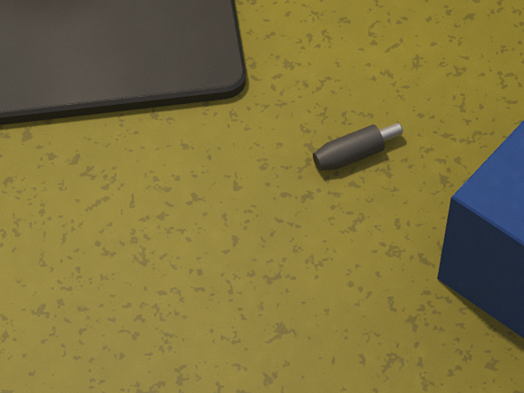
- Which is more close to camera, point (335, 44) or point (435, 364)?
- Point (435, 364).
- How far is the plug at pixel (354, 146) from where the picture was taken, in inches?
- Roughly 23.5 inches.
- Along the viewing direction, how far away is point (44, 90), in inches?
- Roughly 24.4 inches.
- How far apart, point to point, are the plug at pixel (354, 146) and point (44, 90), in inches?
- Roughly 5.3 inches.
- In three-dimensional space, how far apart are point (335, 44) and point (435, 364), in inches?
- Roughly 6.4 inches.
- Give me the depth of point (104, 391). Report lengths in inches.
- Roughly 21.6 inches.
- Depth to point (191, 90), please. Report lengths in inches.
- Roughly 24.3 inches.
